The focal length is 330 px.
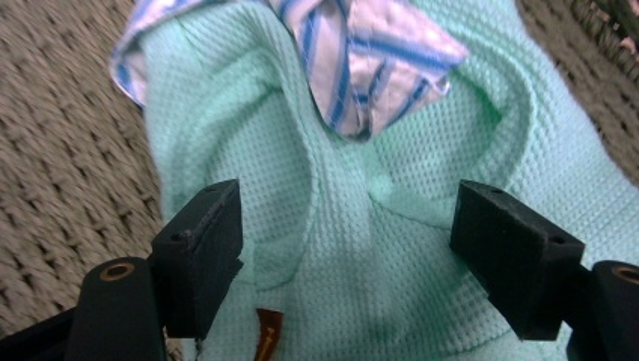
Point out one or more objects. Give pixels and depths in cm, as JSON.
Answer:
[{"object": "striped cloth", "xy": [377, 60], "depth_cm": 9.2}, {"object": "green garment", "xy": [354, 218], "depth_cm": 9.2}]

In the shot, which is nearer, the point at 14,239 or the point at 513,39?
the point at 513,39

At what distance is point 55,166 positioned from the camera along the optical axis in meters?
0.127

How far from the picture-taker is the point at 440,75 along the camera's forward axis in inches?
3.42

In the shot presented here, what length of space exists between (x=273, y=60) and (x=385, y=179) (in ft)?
0.154

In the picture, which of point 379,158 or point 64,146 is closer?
point 379,158

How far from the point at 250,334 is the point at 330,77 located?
0.256 feet

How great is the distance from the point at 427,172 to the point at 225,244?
6.2 centimetres

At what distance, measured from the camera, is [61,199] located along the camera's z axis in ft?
0.412

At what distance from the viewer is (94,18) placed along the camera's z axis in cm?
13.1

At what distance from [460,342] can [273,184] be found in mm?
66

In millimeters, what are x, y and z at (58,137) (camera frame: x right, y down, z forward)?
(-103, -17, 128)

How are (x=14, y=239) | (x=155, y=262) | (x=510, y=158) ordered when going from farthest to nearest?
(x=14, y=239)
(x=510, y=158)
(x=155, y=262)

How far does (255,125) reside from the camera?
98mm

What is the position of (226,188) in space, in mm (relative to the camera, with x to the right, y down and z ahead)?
(-25, 2, 89)

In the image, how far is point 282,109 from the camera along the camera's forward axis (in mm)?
97

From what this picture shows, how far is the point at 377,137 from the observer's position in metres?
0.103

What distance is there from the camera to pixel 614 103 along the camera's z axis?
12.5cm
